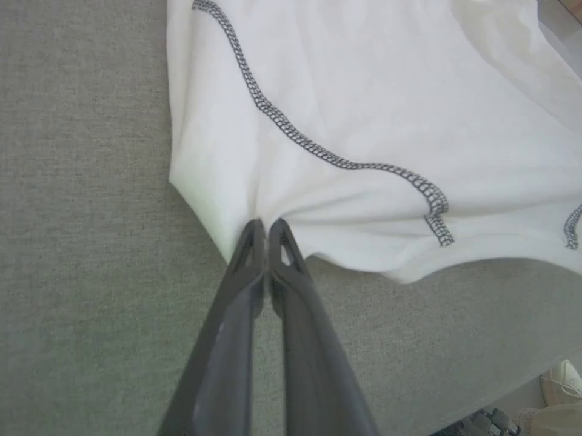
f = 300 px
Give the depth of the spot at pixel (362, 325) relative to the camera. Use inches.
~6.8 inches.

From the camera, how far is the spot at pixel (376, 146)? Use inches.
~7.9 inches.

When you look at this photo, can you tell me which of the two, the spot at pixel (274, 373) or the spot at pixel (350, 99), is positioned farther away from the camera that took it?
The spot at pixel (350, 99).

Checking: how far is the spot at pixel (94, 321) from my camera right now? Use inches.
~4.7 inches.

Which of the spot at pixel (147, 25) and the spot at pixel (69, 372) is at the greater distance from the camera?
The spot at pixel (147, 25).

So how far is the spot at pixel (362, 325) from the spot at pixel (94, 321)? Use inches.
~5.3 inches.

